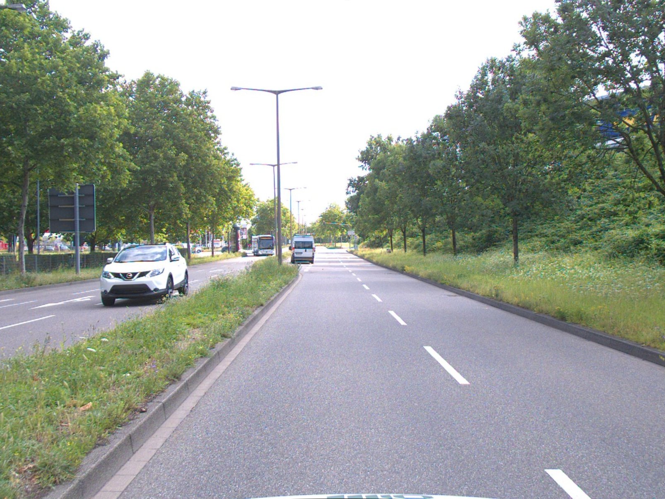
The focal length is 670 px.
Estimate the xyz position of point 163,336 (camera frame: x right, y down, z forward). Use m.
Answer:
(-2.36, 1.16, 9.42)

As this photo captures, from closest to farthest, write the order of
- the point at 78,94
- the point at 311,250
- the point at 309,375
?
1. the point at 309,375
2. the point at 78,94
3. the point at 311,250

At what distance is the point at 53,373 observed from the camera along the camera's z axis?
5625 millimetres

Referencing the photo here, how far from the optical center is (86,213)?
40.1 m

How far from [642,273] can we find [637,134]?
497 cm

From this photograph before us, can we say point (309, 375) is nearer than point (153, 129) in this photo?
Yes

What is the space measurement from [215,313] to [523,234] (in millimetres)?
35352

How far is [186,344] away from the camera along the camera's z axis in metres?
8.86

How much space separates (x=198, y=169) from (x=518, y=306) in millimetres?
45193

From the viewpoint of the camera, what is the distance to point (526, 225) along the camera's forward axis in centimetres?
4646

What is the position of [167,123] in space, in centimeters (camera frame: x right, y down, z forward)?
(-1350, -982, 5511)

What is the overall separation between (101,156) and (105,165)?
153 cm

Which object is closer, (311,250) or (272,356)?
(272,356)

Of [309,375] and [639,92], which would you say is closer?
[309,375]

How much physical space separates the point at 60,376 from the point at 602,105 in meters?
17.2

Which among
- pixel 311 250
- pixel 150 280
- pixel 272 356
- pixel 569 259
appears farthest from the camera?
pixel 311 250

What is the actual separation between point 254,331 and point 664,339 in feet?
22.3

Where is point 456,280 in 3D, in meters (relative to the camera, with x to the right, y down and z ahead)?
(4.66, 1.10, 25.00)

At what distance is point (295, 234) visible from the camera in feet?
216

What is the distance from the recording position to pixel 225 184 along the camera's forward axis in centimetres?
7114

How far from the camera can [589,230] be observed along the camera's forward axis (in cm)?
3300

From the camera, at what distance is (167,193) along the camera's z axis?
57588 millimetres

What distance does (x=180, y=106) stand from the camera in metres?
57.6
